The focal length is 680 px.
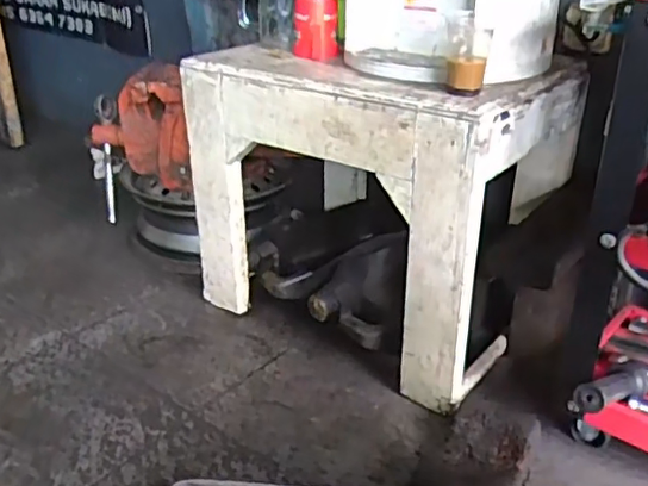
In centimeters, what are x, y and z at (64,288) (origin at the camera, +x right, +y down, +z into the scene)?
(-47.6, 8.4, 124.6)

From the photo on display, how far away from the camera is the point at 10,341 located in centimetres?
110.2

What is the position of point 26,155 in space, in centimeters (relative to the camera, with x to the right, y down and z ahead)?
(-82.6, -24.3, 188.6)

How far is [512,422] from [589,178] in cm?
43.9

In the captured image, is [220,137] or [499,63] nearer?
[499,63]

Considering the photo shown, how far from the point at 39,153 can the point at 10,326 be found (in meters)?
0.871

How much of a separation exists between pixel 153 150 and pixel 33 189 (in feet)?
1.811

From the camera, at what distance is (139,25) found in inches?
68.15

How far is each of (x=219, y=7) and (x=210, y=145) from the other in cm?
50.2

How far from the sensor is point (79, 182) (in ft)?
5.643

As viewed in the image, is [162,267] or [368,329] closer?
[368,329]

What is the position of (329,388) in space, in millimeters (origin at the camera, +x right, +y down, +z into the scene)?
(8, 214, 995)

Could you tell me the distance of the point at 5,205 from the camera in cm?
161.1

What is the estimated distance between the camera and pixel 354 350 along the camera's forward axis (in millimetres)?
1066

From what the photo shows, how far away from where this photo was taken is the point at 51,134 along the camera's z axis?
6.368 feet

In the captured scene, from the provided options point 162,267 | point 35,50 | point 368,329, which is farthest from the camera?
point 35,50

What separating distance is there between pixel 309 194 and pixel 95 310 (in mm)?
471

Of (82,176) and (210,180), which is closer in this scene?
(210,180)

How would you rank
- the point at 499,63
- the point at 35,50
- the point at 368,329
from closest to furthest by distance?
the point at 499,63 < the point at 368,329 < the point at 35,50

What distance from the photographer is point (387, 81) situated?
872 millimetres

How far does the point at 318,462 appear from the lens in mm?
865

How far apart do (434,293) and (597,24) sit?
0.365 metres

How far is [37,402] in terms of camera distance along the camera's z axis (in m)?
0.969
